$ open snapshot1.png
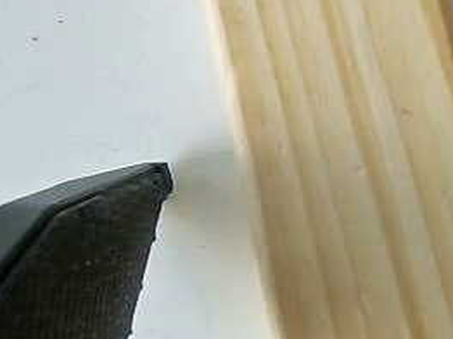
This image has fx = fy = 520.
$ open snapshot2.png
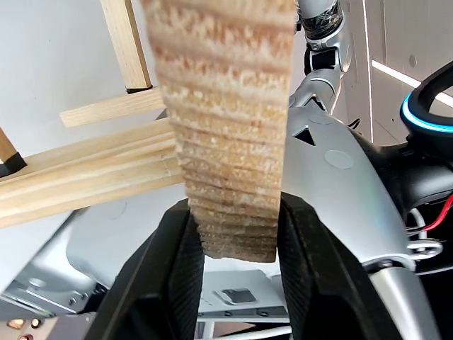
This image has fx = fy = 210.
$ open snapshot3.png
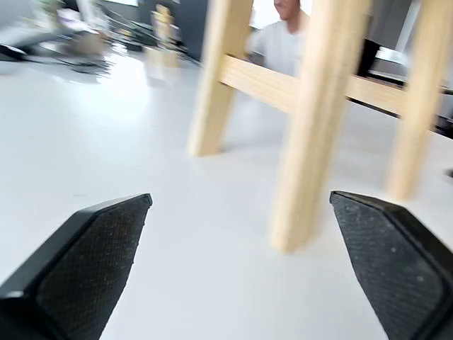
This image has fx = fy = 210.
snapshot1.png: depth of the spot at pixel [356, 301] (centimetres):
8.6
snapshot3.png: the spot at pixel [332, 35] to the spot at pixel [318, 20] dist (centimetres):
1.4
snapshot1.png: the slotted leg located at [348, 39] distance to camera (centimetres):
9.1
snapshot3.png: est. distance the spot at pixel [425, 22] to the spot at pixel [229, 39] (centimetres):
20.9
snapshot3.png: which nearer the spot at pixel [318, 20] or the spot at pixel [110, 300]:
spot at pixel [110, 300]
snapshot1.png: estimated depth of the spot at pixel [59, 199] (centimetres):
7.9
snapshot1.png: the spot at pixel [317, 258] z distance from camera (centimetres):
8.8
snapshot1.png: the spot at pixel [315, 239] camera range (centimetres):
8.9
